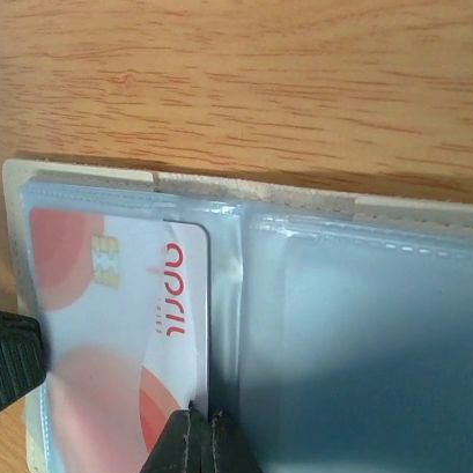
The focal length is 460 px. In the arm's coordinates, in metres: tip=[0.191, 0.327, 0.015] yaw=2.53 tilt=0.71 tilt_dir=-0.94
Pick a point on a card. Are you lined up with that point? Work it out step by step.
Card: at (120, 281)
Where the gripper would land, going straight down: (218, 421)
Error right in the picture ≈ -0.020 m
Error up in the picture ≈ 0.030 m
Picture right, in the arm's axes = (cos(yaw), sin(yaw)) = (cos(2.53), sin(2.53)) = (-0.819, 0.574)
Picture up, in the arm's axes = (-sin(yaw), cos(yaw)) = (-0.574, -0.819)
Move = error right × picture right + error up × picture up = -0.020 × (-0.819, 0.574) + 0.030 × (-0.574, -0.819) = (-0.001, -0.036) m
Target = tip + move = (0.191, 0.327) + (-0.001, -0.036) = (0.190, 0.291) m
Length of the move = √((-0.001)² + (-0.036)²) = 0.036 m
Lined up (within 0.02 m)? 0.036 ≥ 0.02, so no
